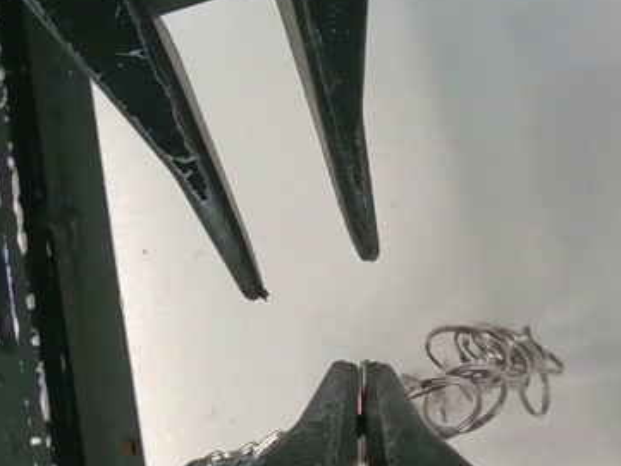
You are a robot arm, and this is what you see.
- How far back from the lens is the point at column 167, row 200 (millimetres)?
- 363 millimetres.
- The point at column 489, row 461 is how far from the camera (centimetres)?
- 33.2 centimetres.
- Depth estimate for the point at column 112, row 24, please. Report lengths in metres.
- 0.143 metres.
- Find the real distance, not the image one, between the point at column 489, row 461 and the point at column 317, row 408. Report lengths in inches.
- 9.8 inches.
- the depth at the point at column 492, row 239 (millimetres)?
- 349 millimetres.
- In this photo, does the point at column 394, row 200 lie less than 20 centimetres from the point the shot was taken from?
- No.
